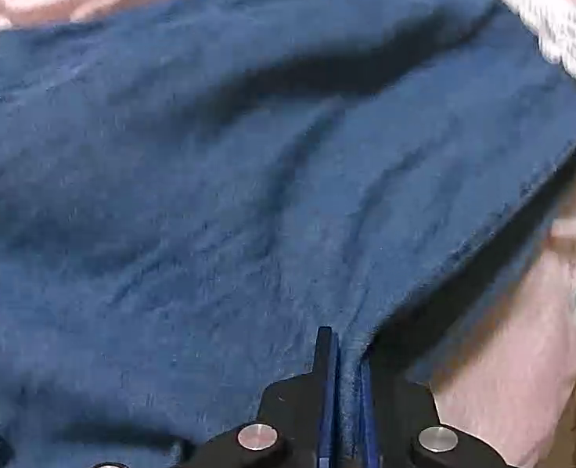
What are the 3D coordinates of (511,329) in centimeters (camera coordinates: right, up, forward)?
(7.7, -3.3, 15.2)

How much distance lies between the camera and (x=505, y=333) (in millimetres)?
151

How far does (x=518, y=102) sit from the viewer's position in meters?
0.195

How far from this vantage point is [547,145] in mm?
181

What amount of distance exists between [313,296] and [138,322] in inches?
1.88

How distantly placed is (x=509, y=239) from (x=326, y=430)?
11.4 cm

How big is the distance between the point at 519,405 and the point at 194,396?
109mm

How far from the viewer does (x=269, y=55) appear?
166mm

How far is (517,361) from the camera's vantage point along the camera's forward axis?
5.90 inches

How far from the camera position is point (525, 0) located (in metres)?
0.256

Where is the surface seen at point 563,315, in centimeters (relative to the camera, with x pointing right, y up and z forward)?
(10.8, -3.3, 16.6)

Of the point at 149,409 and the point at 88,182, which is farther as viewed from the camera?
the point at 88,182

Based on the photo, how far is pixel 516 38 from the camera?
22.5 cm

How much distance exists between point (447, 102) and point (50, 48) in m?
0.163

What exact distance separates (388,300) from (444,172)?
0.058 meters

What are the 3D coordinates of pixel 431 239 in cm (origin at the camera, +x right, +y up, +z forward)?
(4.5, -0.2, 14.6)

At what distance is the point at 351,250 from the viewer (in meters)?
0.140

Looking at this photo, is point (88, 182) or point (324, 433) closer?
point (324, 433)

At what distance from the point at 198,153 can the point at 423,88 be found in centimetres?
10.1

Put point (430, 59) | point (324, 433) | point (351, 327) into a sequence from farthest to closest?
1. point (430, 59)
2. point (351, 327)
3. point (324, 433)

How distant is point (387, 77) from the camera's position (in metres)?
0.187

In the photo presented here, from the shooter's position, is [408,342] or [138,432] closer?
[138,432]

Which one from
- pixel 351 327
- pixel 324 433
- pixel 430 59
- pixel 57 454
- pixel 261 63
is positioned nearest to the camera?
pixel 324 433
